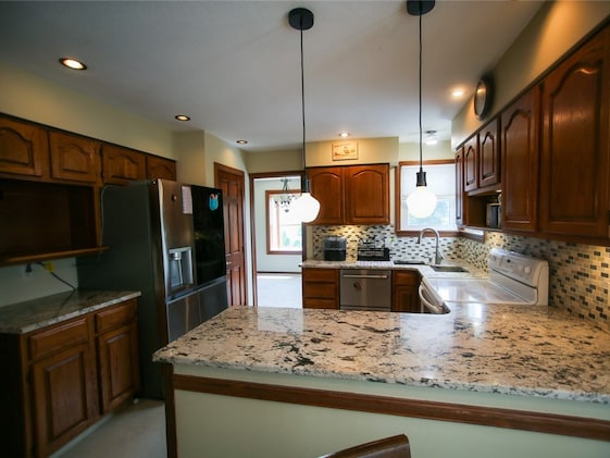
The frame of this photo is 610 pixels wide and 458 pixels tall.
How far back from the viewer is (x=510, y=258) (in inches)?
74.7

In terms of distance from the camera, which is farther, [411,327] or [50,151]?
[50,151]

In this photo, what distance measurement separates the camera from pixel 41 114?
206cm

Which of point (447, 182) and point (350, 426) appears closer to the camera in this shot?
point (350, 426)

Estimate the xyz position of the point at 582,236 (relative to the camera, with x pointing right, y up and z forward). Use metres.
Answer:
(1.11, -0.03, 0.99)

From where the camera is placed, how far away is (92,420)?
199cm

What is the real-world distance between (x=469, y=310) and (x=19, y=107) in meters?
3.20

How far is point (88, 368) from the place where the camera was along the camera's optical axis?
1.97 meters

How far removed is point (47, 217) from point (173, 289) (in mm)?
1129

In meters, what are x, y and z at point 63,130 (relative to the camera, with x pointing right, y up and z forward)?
(-1.83, 0.75, 2.18)

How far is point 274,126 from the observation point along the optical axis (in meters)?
3.07

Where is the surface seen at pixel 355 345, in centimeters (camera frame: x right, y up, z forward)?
(22, -51, 116)

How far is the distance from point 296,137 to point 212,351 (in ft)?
9.50

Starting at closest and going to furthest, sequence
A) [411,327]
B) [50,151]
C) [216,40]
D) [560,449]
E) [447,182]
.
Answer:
[560,449]
[411,327]
[216,40]
[50,151]
[447,182]

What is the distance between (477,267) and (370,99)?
2150 millimetres

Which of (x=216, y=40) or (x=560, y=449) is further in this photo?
(x=216, y=40)

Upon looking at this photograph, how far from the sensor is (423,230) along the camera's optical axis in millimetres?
3397

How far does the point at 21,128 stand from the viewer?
1929 mm

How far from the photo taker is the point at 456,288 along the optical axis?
6.76 feet

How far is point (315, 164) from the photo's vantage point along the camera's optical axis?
146 inches

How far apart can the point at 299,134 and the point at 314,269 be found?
1.70m

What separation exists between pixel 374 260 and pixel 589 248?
2303mm

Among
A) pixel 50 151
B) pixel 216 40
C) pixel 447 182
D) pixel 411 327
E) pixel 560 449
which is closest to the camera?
pixel 560 449
